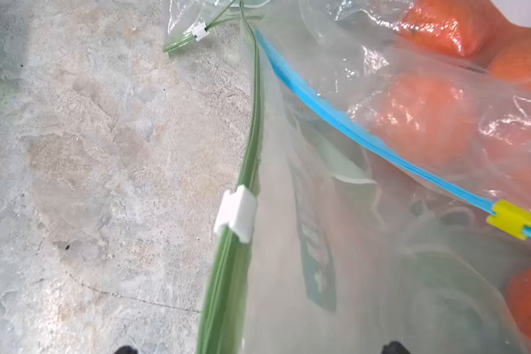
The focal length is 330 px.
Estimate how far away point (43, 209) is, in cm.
23.2
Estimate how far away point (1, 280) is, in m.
0.208
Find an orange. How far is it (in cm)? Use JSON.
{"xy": [445, 24], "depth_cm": 21.3}
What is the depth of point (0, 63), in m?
0.289
